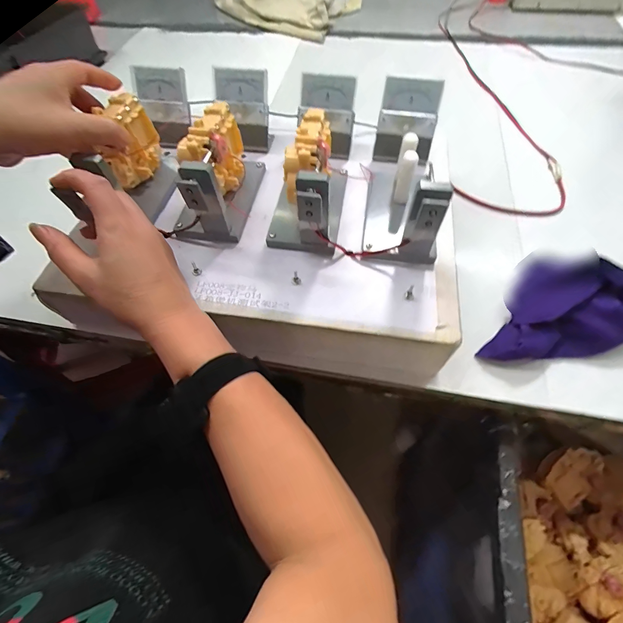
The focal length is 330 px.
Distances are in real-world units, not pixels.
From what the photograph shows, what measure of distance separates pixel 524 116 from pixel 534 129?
1.44 inches

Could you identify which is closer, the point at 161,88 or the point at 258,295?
the point at 258,295

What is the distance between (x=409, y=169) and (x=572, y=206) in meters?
0.29

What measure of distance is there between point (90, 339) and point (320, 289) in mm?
276

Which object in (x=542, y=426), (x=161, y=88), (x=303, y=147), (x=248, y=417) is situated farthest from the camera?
(x=542, y=426)

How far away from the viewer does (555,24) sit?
2.438 ft

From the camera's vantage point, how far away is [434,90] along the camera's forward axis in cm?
34.9

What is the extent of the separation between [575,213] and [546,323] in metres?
0.21

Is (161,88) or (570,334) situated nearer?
(570,334)

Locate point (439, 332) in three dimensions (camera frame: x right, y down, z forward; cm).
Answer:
(10.8, 1.8, 28.0)

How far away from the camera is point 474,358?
0.34 m

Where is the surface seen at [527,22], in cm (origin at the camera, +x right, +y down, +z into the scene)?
(49.1, -65.8, 75.3)

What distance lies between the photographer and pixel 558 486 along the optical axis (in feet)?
1.59

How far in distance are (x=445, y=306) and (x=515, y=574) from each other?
0.26m

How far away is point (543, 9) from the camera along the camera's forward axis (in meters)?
0.76

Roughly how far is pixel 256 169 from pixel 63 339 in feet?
0.96

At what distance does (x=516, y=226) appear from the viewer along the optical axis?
43.1cm

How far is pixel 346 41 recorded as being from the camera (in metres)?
0.70

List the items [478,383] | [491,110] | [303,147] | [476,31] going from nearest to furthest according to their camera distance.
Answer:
1. [303,147]
2. [478,383]
3. [491,110]
4. [476,31]

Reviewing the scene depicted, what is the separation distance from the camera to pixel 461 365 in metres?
0.34

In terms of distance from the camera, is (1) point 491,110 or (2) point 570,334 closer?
(2) point 570,334

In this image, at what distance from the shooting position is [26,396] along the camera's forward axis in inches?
19.35

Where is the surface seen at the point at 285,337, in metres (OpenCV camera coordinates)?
(-0.024, 0.024, 0.314)
